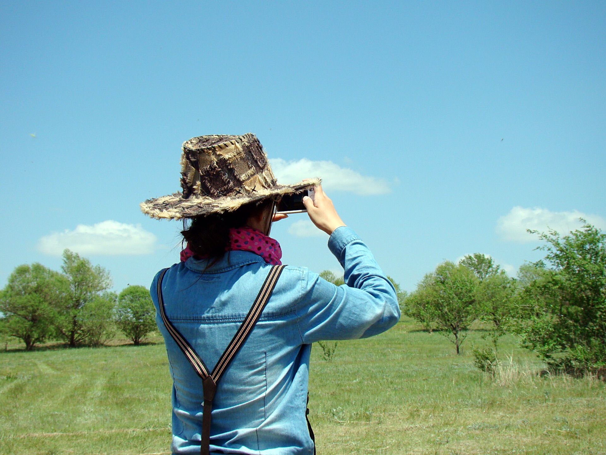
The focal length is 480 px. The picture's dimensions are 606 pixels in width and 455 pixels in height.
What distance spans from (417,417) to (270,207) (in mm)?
8023

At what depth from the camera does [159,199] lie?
6.21ft

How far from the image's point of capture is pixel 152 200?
1.90 metres

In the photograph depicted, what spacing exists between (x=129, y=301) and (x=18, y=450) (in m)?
43.5

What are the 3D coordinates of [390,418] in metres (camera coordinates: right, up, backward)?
(1.60, -3.47, -8.77)

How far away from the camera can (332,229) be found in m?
1.80

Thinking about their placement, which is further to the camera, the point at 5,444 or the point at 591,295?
the point at 591,295

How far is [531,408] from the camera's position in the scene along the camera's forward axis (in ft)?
29.1

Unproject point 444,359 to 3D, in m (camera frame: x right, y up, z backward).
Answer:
(6.38, -5.94, -21.70)

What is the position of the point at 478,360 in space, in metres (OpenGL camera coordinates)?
(5.13, -3.89, -14.04)

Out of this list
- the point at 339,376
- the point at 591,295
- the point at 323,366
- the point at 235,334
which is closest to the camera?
the point at 235,334

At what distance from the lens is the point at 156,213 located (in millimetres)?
1686

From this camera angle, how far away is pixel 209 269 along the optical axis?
1.62 metres

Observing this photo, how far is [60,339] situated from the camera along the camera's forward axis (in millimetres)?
48344

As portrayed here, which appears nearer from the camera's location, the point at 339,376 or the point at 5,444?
the point at 5,444

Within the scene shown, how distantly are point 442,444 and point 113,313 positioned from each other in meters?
46.3

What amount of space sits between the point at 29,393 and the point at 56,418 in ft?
19.2

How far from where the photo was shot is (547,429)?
23.8 ft

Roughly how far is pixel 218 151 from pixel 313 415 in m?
8.56

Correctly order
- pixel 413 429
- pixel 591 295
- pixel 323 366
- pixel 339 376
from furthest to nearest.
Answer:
pixel 323 366, pixel 339 376, pixel 591 295, pixel 413 429

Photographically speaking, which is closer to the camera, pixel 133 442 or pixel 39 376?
pixel 133 442

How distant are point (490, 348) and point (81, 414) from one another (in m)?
11.6

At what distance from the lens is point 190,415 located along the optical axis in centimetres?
159
